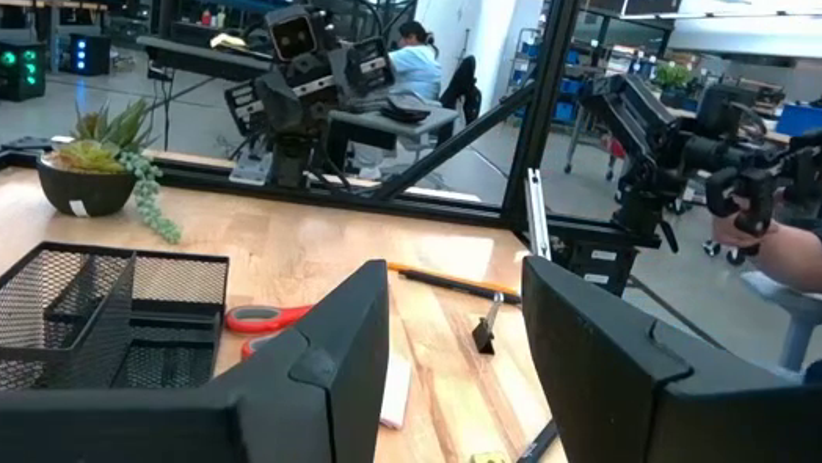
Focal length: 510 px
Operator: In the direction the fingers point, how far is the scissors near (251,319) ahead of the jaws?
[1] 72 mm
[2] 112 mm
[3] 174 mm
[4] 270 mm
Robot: 4
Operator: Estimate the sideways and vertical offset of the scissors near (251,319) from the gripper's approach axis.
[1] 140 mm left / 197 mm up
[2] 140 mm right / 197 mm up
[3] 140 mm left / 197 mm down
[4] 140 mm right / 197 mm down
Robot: 3
